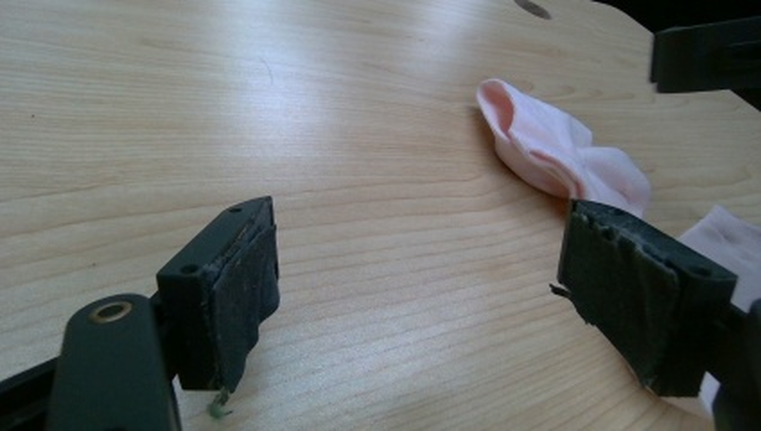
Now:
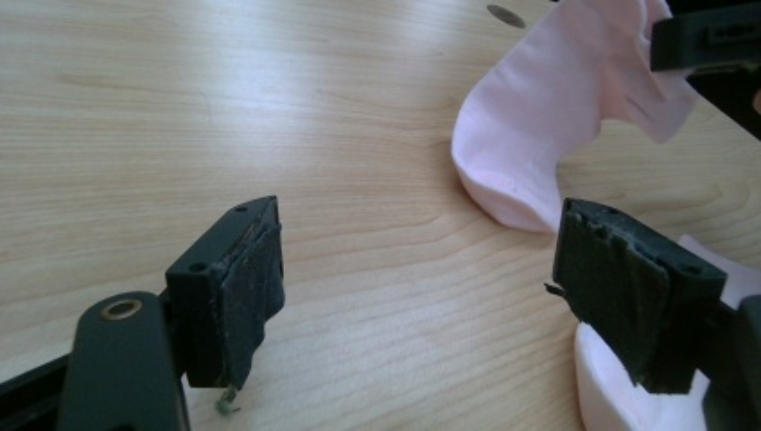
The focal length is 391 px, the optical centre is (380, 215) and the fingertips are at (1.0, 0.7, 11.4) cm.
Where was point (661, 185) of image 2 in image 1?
[690, 164]
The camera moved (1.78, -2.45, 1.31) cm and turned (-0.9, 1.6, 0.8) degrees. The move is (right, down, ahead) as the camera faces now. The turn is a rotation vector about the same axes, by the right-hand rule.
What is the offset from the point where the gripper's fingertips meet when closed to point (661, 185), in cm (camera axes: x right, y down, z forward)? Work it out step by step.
In image 1: (690, 164)
Lens distortion: small
Corrected for the turn = (690, 164) rotated by (0.9, -1.6, -0.8) degrees = (672, 155)
Parallax in y = 155 − 185 = -30 px
Pixels from centre = 155 − 215 = -60 px
Depth = (focal length × move down − pixels from centre × move ahead) ÷ parallax = (391 × (-2.45) − (-60) × 1.31) ÷ (-30) = (-957.95 − (-78.6)) ÷ (-30) = -879.35 ÷ (-30) = 29.3 cm
Right of the camera ≈ 21.3 cm
Down from the camera ≈ -2.3 cm
From the fingertips = (right, down, depth) − fingertips = (21.3, -2.3, 29.3) − (1.0, 0.7, 11.4) = (20.3, -3.0, 17.9) cm
Between the fingers? no
